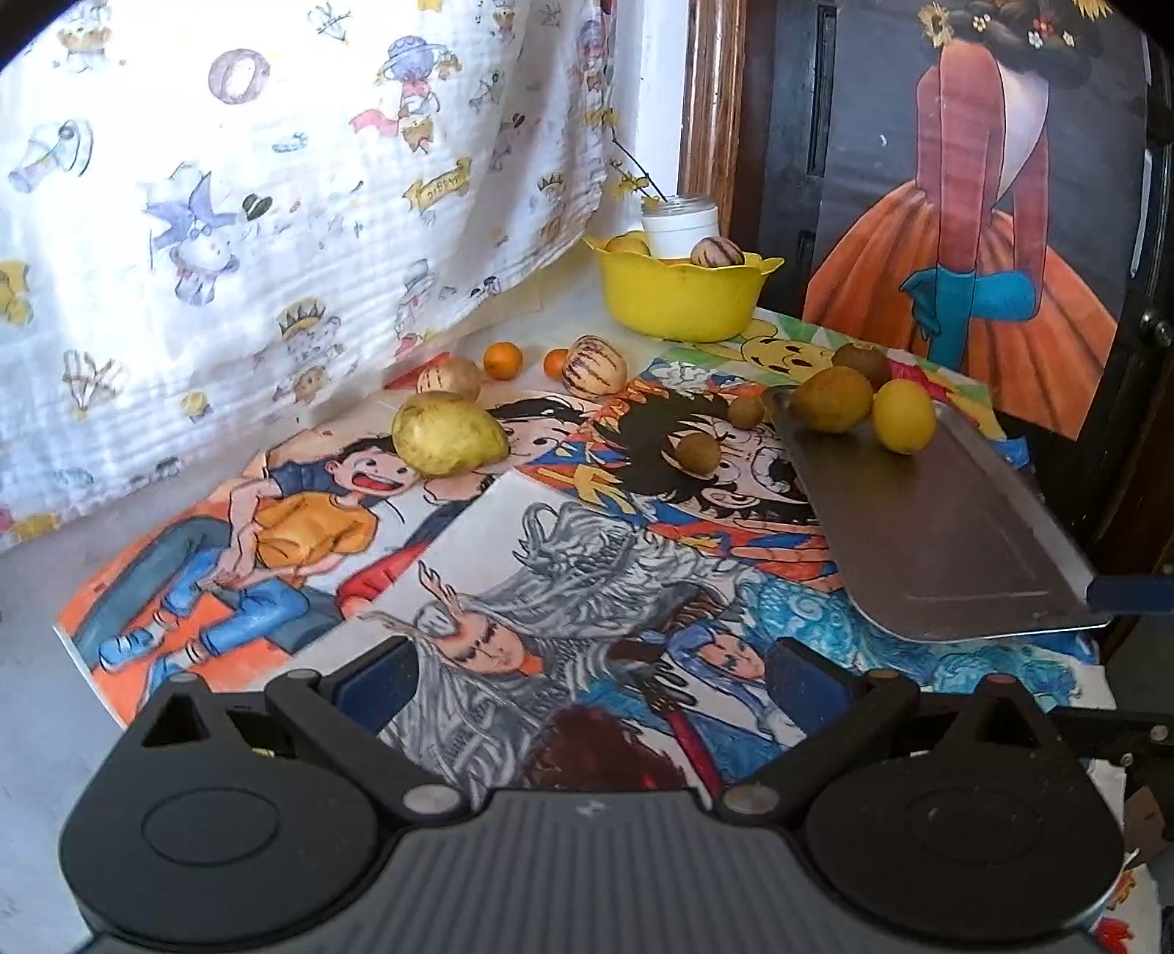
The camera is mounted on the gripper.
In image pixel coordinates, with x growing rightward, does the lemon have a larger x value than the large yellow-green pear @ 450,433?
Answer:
Yes.
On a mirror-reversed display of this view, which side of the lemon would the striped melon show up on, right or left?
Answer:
Right.
